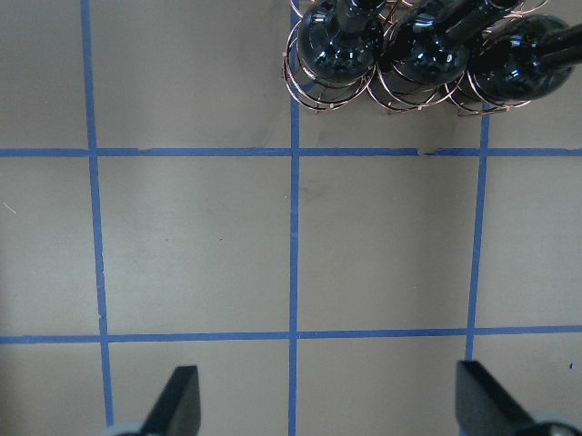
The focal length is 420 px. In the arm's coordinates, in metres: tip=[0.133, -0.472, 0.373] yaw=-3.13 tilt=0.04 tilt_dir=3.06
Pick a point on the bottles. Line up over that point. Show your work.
Bottles: at (427, 49)
Where the gripper would land: (292, 235)
Error right in the image ≈ 0.105 m
Error up in the image ≈ 0.176 m
Image right, in the arm's axes = (cos(yaw), sin(yaw)) = (cos(-3.13), sin(-3.13)) = (-1.000, -0.012)
Image up, in the arm's axes = (-sin(yaw), cos(yaw)) = (0.012, -1.000)
Move = error right · image right + error up · image up = 0.105 · (-1.000, -0.012) + 0.176 · (0.012, -1.000) = (-0.103, -0.177) m
New position = tip + move = (0.133, -0.472) + (-0.103, -0.177) = (0.030, -0.649) m
Length of the move = √((-0.103)² + (-0.177)²) = 0.205 m
Lined up already (within 0.02 m)? 0.205 ≥ 0.02, so no
